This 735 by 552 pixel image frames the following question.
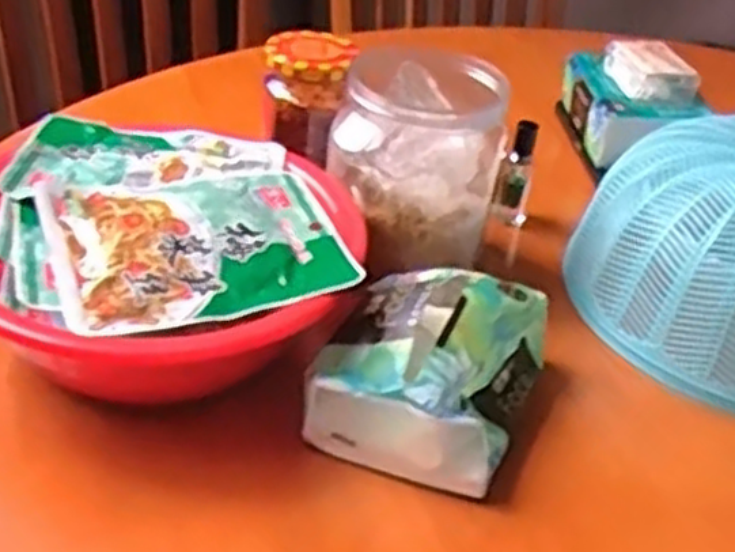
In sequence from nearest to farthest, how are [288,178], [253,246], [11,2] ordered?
1. [253,246]
2. [288,178]
3. [11,2]

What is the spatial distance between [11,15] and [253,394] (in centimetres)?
78.4

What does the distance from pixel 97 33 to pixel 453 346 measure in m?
0.849

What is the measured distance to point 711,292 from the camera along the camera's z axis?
571 mm

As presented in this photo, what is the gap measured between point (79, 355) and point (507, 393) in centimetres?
22.7

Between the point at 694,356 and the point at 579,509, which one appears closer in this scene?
the point at 579,509

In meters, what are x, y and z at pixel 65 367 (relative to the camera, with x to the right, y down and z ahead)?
(-0.145, 0.044, 0.467)

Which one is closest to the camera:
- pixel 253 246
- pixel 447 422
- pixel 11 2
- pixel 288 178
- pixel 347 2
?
pixel 447 422

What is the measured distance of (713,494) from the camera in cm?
53.0

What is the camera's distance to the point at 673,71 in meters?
0.799

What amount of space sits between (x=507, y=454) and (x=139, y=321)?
0.204 meters

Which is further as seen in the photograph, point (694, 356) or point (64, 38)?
point (64, 38)

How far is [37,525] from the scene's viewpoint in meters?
0.471

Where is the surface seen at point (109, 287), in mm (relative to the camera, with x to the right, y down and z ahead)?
(-129, 6, 488)

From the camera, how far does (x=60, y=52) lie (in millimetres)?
1201

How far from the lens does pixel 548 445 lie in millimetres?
533

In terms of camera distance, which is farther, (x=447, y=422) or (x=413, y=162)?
(x=413, y=162)

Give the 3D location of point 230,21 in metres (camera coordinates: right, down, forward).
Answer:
(-0.178, -0.330, 1.264)

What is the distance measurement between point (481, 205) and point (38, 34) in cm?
76.1

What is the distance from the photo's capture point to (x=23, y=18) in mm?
1151

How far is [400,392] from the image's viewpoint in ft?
1.583

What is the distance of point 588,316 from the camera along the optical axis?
63.1 centimetres

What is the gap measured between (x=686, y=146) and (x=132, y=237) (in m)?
0.350
